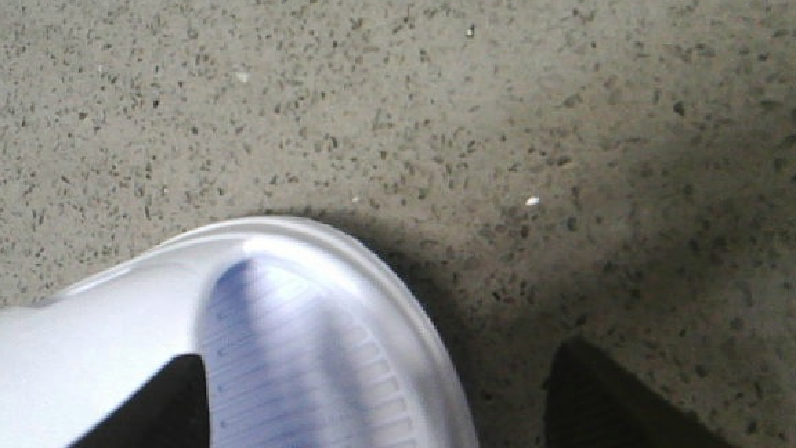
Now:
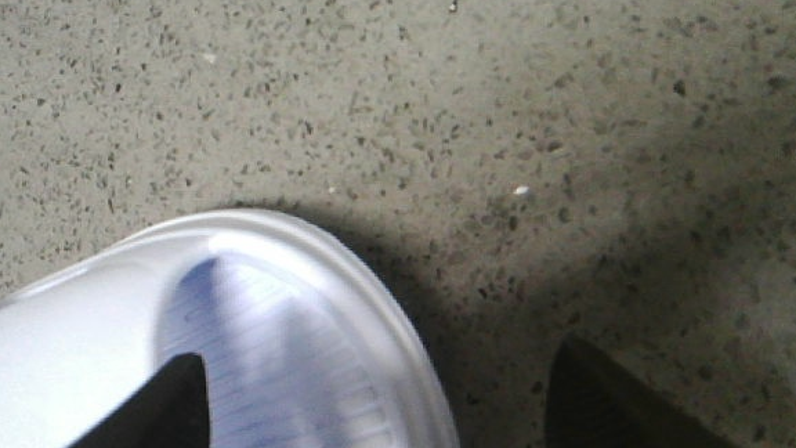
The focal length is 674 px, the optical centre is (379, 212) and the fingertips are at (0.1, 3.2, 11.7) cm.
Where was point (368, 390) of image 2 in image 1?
[391, 382]
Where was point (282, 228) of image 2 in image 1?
[311, 233]
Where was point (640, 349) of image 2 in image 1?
[642, 348]
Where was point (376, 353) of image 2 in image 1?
[399, 347]
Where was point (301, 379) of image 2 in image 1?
[328, 373]
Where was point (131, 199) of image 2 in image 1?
[167, 207]
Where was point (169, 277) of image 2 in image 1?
[208, 276]
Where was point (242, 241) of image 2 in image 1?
[274, 244]
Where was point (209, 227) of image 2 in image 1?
[243, 232]
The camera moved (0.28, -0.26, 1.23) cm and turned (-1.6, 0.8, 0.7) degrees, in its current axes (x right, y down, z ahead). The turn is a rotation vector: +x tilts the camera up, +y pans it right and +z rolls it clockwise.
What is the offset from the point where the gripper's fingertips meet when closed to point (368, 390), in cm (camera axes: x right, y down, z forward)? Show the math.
Same point in image 1: (391, 382)
Lens distortion: small
Without the rotation = (391, 382) rotated by (1.6, -0.8, -0.7) degrees = (383, 362)
Disparity in y = 362 − 390 = -28 px
Pixels from centre = 362 − 212 = 150 px
Depth = (focal length × move down − pixels from centre × move ahead) / disparity = (674 × (-0.26) − 150 × 1.23) / (-28) = (-175.24 − 184.5) / (-28) = -359.74 / (-28) = 12.8 cm
Right of the camera = (x − centre x) × depth / focal length = (368 − 379) × 12.8 / 674 = -0.2 cm
Down from the camera = (y − centre y) × depth / focal length = (390 − 212) × 12.8 / 674 = 3.4 cm
From the fingertips = (right, down, depth) − fingertips = (-0.2, 3.4, 12.8) − (0.1, 3.2, 11.7) = (-0.3, 0.2, 1.1) cm
Would the fingertips close on that exact spot? maybe
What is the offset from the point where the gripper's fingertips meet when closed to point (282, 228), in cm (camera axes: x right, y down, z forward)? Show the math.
Same point in image 1: (311, 233)
Lens distortion: small
Without the rotation = (311, 233) rotated by (1.6, -0.8, -0.7) degrees = (302, 215)
Disparity in x = 302 − 282 = 20 px
Pixels from centre = 302 − 379 = -77 px
Depth = (focal length × move right − pixels from centre × move ahead) / disparity = (674 × 0.28 − (-77) × 1.23) / 20 = (188.72 − (-94.71)) / 20 = 283.43 / 20 = 14.2 cm
Right of the camera = (x − centre x) × depth / focal length = (282 − 379) × 14.2 / 674 = -2.0 cm
Down from the camera = (y − centre y) × depth / focal length = (228 − 212) × 14.2 / 674 = 0.3 cm
From the fingertips = (right, down, depth) − fingertips = (-2.0, 0.3, 14.2) − (0.1, 3.2, 11.7) = (-2.1, -2.9, 2.5) cm
Would the fingertips close on that exact spot? no
